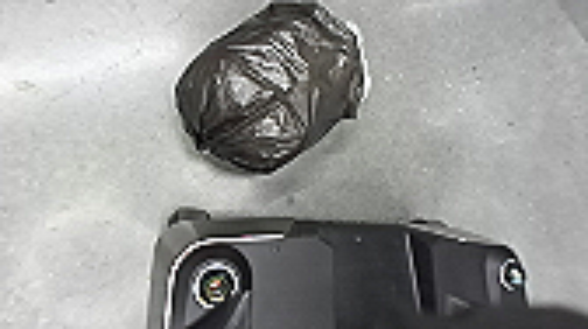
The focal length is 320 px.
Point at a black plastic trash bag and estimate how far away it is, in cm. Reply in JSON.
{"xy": [271, 92], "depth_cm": 52.7}
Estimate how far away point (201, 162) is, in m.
0.703
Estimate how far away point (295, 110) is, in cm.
54.8
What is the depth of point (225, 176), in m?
0.717
